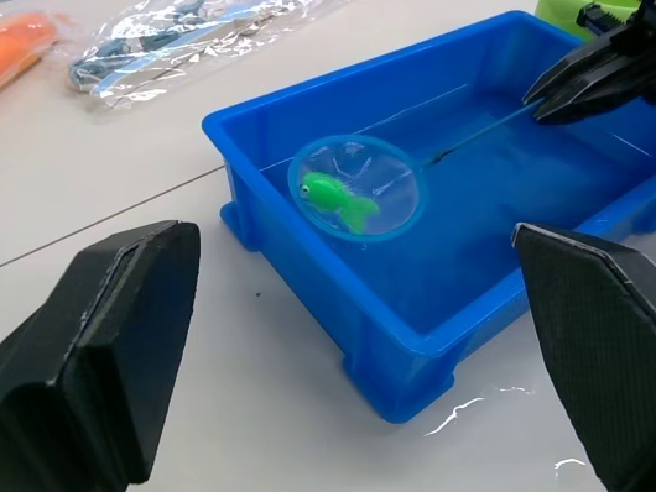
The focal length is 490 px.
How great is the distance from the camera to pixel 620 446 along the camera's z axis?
0.07 m

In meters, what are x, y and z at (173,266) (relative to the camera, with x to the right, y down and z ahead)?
(-0.025, 0.003, 0.080)

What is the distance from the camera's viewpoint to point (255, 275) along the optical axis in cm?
30.2

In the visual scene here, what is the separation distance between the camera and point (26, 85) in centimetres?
45.8

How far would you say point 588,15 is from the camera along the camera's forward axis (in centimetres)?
35.2

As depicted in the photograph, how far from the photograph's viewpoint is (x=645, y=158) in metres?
0.35

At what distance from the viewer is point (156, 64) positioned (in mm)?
450

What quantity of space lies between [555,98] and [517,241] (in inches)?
8.92

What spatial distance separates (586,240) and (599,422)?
0.096 feet

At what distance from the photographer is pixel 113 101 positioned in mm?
431

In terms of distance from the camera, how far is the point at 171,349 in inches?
3.04

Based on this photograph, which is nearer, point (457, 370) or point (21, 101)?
point (457, 370)

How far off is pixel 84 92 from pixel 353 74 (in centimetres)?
27.9

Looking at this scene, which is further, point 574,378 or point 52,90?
point 52,90

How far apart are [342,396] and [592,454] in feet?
0.63

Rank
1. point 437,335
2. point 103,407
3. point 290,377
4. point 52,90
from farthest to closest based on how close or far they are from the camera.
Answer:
1. point 52,90
2. point 290,377
3. point 437,335
4. point 103,407

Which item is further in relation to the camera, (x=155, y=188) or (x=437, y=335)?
(x=155, y=188)

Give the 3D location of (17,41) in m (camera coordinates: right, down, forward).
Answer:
(-0.282, -0.186, 0.442)

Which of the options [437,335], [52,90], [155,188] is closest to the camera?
[437,335]

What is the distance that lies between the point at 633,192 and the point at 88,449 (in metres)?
0.28

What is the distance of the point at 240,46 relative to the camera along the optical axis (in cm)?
49.8

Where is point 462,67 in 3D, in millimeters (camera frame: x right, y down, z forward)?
(105, -141, 386)

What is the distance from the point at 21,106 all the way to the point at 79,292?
462 mm
